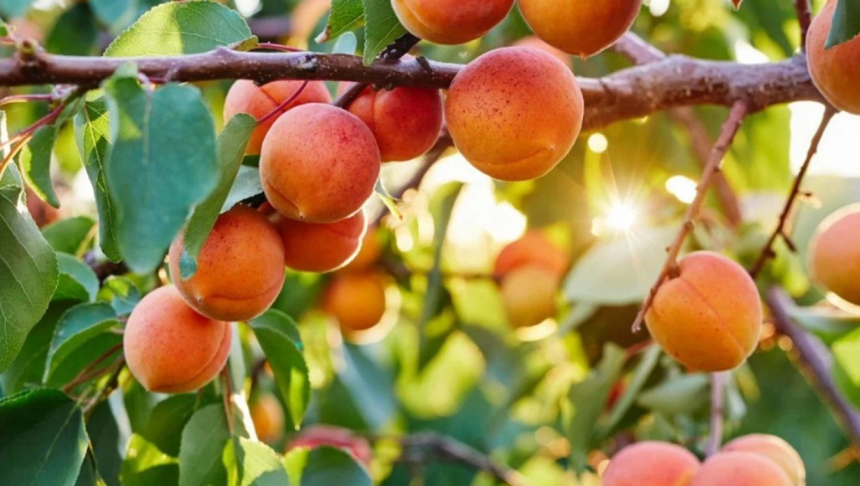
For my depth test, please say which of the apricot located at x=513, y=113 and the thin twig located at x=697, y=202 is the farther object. the thin twig
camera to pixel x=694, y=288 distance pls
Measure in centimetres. around 55 cm
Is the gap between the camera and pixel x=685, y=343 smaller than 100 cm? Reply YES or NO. YES
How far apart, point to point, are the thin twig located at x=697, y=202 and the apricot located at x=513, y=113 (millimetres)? around 108 mm
